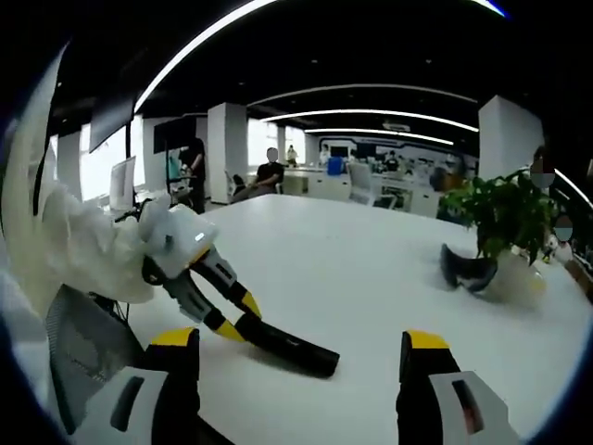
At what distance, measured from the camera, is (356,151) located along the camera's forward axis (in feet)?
15.067

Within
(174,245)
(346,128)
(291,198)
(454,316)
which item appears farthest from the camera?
(346,128)

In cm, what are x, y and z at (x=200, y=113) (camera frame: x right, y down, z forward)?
(-212.0, -270.4, 324.2)

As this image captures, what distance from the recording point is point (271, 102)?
3.523 meters

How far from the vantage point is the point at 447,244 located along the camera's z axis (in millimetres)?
592

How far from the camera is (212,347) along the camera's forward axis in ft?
0.817

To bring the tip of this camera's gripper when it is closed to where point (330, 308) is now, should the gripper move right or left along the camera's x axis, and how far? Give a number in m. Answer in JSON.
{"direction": "right", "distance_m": 0.048}

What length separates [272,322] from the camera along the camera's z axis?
0.311m

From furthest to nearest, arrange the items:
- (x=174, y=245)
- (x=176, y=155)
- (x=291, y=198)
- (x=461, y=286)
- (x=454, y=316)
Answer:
(x=176, y=155), (x=291, y=198), (x=461, y=286), (x=454, y=316), (x=174, y=245)

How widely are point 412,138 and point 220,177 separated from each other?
469.6 cm

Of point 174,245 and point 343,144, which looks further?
point 343,144

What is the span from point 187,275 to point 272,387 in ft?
0.586

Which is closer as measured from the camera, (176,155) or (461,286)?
(461,286)

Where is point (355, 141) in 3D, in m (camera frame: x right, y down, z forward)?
(1.526, -2.575, 4.618)

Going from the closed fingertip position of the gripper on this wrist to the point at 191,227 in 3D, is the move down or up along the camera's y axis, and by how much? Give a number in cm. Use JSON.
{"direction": "up", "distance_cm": 6.5}

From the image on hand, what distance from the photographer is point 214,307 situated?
0.231 metres

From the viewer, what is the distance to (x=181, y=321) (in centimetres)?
28.8

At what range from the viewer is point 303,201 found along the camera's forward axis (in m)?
1.126

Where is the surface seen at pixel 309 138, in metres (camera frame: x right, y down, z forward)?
(0.328, -2.755, 4.936)

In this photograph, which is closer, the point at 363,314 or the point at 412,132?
the point at 363,314

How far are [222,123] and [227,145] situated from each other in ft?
1.498

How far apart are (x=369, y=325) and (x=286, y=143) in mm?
5187

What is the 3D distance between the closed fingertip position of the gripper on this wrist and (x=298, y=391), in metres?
0.154

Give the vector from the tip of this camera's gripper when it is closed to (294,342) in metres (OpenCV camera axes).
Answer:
(-0.017, 0.087, 0.112)

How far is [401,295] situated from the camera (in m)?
0.362

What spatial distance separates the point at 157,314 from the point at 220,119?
3917mm

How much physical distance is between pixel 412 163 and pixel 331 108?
2342 mm
